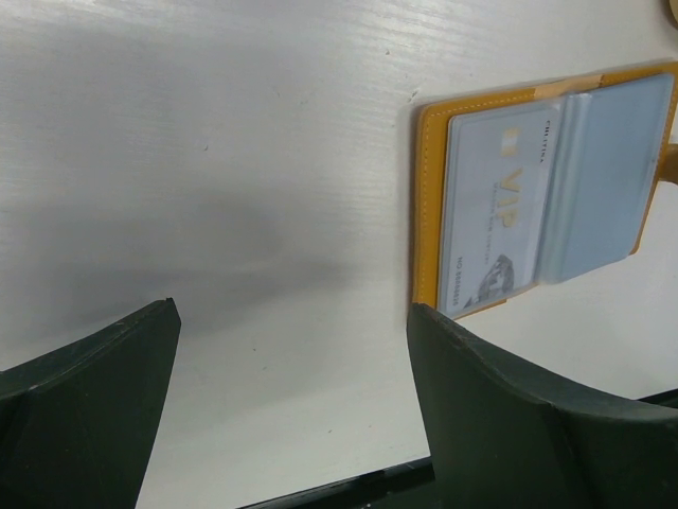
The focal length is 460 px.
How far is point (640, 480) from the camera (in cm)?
4.9
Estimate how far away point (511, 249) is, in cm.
21.4
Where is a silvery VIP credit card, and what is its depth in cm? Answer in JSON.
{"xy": [502, 138], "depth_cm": 18.5}
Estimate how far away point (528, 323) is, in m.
0.259
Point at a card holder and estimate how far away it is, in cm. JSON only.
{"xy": [547, 156], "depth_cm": 20.0}
